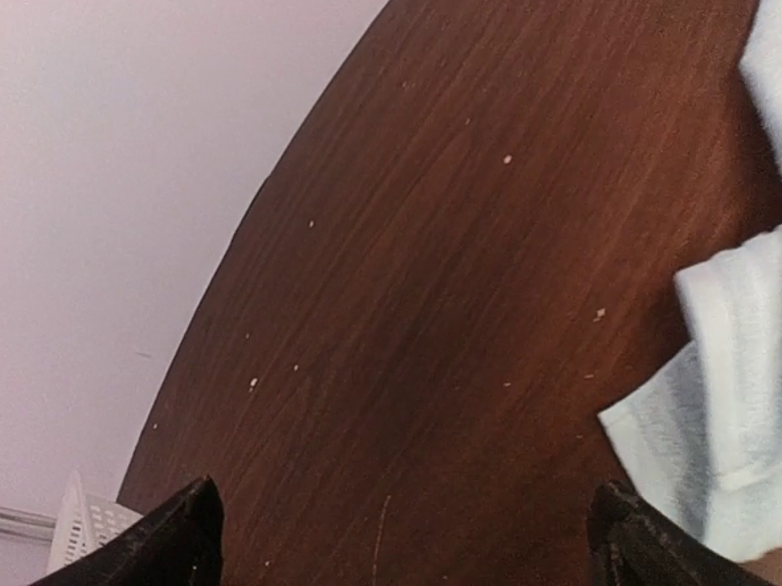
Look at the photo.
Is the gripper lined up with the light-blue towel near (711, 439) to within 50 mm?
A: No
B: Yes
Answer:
A
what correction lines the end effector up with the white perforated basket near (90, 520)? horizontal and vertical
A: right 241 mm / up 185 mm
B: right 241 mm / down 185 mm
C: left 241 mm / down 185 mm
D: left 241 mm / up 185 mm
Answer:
C
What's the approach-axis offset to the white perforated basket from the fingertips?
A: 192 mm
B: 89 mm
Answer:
B
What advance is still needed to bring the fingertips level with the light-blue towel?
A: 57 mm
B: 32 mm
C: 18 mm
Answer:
C
